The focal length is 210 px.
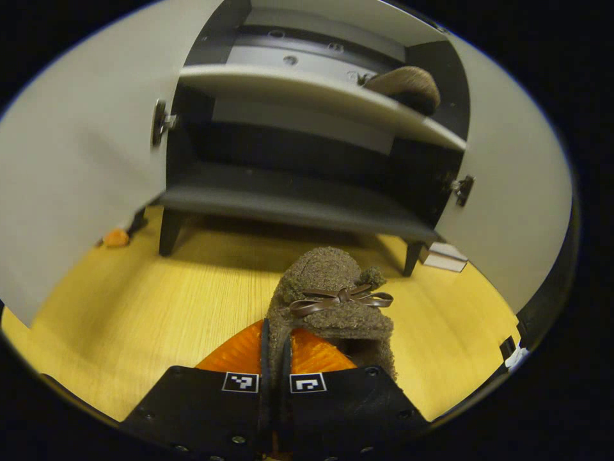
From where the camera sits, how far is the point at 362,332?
4.40 inches

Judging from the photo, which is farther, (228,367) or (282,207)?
(282,207)

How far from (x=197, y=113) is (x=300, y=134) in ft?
0.799

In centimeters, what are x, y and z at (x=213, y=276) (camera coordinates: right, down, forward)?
(-13.8, 7.9, 27.5)

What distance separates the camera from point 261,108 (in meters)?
0.384

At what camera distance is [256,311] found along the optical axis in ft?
0.788

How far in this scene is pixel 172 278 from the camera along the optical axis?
0.794 ft

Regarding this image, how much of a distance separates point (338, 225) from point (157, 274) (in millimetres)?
281

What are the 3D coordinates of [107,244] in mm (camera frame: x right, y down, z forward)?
(-343, 26, 228)

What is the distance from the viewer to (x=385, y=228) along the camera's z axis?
300mm

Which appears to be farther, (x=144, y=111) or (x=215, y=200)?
(x=215, y=200)

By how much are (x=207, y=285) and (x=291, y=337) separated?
197mm

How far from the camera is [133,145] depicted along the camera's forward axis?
140 mm

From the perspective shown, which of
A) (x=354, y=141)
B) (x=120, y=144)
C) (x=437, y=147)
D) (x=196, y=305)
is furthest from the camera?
(x=354, y=141)

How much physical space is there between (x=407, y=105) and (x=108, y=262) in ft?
1.761

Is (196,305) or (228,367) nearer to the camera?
(228,367)

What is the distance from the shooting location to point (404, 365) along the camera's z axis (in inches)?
7.60

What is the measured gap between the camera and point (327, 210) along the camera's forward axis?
308 mm

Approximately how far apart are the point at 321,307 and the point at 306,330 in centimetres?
2.0

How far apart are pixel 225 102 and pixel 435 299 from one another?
660 mm

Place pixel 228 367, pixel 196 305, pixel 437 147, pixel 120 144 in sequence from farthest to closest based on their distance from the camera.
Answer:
1. pixel 437 147
2. pixel 196 305
3. pixel 120 144
4. pixel 228 367

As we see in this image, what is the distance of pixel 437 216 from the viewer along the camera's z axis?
334mm

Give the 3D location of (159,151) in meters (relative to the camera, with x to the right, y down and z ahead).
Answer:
(-0.188, -0.121, 0.197)
